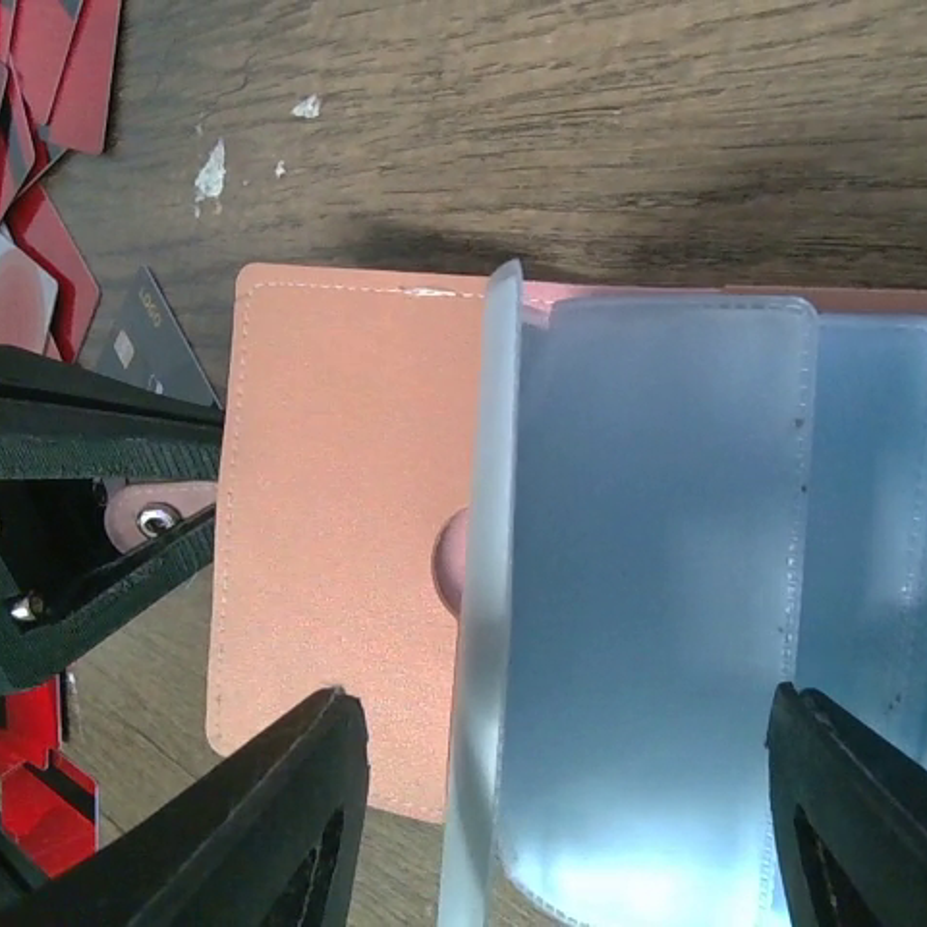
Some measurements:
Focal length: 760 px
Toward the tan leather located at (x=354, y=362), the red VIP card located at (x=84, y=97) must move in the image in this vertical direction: down.
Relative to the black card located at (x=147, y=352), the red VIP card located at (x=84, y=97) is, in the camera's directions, 28 millimetres to the left, 84 millimetres up and 12 millimetres forward.
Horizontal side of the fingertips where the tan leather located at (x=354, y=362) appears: left
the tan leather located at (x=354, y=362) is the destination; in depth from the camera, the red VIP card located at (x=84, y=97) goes closer
